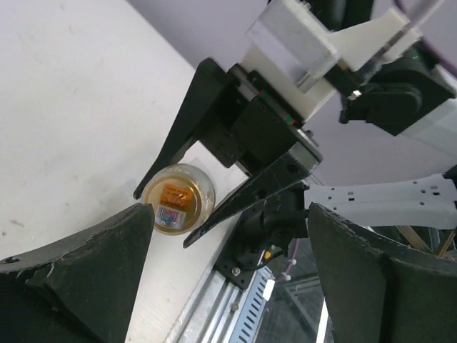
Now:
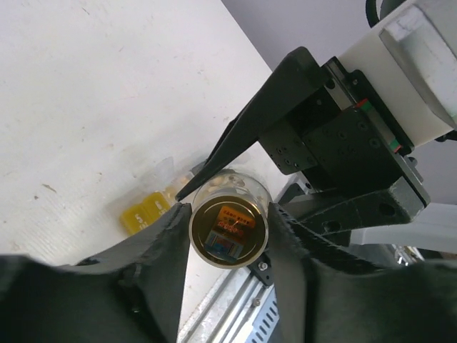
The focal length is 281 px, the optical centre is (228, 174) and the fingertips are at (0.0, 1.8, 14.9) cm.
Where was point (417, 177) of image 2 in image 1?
[312, 142]
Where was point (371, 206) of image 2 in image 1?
[282, 169]
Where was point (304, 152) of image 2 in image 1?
[234, 142]
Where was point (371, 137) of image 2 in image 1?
[270, 116]
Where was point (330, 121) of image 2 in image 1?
[243, 111]
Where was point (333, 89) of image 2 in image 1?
[240, 87]
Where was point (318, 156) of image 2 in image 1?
[244, 142]
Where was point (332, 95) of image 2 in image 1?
[241, 92]
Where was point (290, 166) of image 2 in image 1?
[229, 158]
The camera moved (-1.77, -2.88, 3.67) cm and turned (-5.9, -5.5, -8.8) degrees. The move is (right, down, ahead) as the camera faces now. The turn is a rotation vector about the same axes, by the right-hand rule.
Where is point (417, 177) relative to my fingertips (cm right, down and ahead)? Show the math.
In image 1: (312, 142)
Lens distortion: small
With the camera's turn undone = (312, 142) rotated by (5.9, 5.5, 8.8) degrees = (350, 127)
Shift in x = 350 − 417 = -67 px
Pixels from centre = 350 − 228 = 122 px
Depth = (focal length × move right − pixels from centre × move ahead) ÷ shift = (281 × (-1.77) − 122 × 3.67) ÷ (-67) = (-497.37 − 447.74) ÷ (-67) = -945.11 ÷ (-67) = 14.1 cm
Right of the camera = (x − centre x) × depth ÷ focal length = (417 − 228) × 14.1 ÷ 281 = 9.5 cm
Down from the camera = (y − centre y) × depth ÷ focal length = (177 − 174) × 14.1 ÷ 281 = 0.2 cm
From the fingertips = (right, down, depth) − fingertips = (9.5, 0.2, 14.1) − (0.0, 1.8, 14.9) = (9.5, -1.6, -0.8) cm
Between the fingers? no
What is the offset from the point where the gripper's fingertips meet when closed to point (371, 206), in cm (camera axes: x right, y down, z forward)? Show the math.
In image 1: (282, 169)
Lens distortion: small
With the camera's turn undone = (282, 169) rotated by (5.9, 5.5, 8.8) degrees = (313, 150)
Shift in x = 313 − 371 = -58 px
Pixels from centre = 313 − 228 = 85 px
Depth = (focal length × move right − pixels from centre × move ahead) ÷ shift = (281 × (-1.77) − 85 × 3.67) ÷ (-58) = (-497.37 − 311.95) ÷ (-58) = -809.32 ÷ (-58) = 14.0 cm
Right of the camera = (x − centre x) × depth ÷ focal length = (371 − 228) × 14.0 ÷ 281 = 7.1 cm
Down from the camera = (y − centre y) × depth ÷ focal length = (206 − 174) × 14.0 ÷ 281 = 1.6 cm
From the fingertips = (right, down, depth) − fingertips = (7.1, 1.6, 14.0) − (0.0, 1.8, 14.9) = (7.1, -0.2, -0.9) cm
Between the fingers? no
